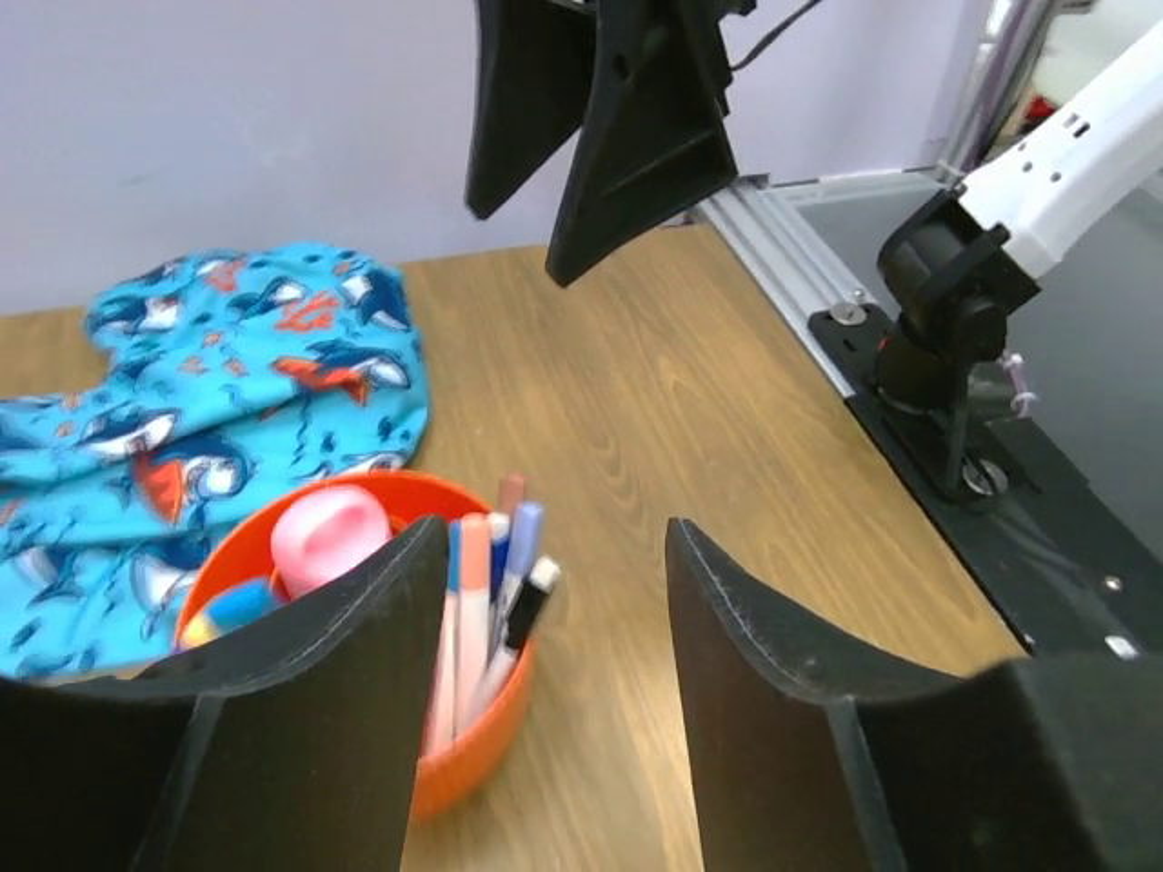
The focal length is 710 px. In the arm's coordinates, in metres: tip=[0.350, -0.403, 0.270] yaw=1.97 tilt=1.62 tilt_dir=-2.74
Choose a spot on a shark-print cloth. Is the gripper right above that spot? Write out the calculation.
Shark-print cloth: pixel (264, 376)
Going straight down, the gripper lands at: (562, 843)
Error right in the picture: about -0.193 m
Error up in the picture: about 0.245 m
Picture right, in the arm's axes = (cos(yaw), sin(yaw)) = (cos(1.97), sin(1.97)) = (-0.389, 0.921)
Picture up, in the arm's axes = (-sin(yaw), cos(yaw)) = (-0.921, -0.389)
Move = error right * picture right + error up * picture up = -0.193 * (-0.389, 0.921) + 0.245 * (-0.921, -0.389) = (-0.151, -0.273) m
Goal = tip + move = (0.350, -0.403) + (-0.151, -0.273) = (0.199, -0.676) m
Length of the move = sqrt((-0.151)^2 + (-0.273)^2) = 0.312 m
Lined up (within 0.02 m)? 0.312 >= 0.02, so no
